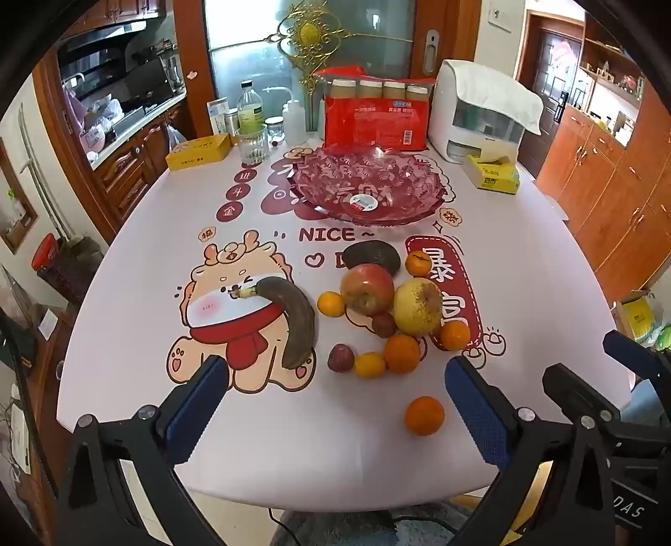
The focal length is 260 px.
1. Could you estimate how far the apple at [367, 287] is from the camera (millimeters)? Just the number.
295
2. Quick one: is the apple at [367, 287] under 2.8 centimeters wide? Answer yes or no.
No.
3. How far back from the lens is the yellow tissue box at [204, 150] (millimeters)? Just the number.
563
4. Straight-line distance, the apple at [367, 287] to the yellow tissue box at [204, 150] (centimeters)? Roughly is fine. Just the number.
59
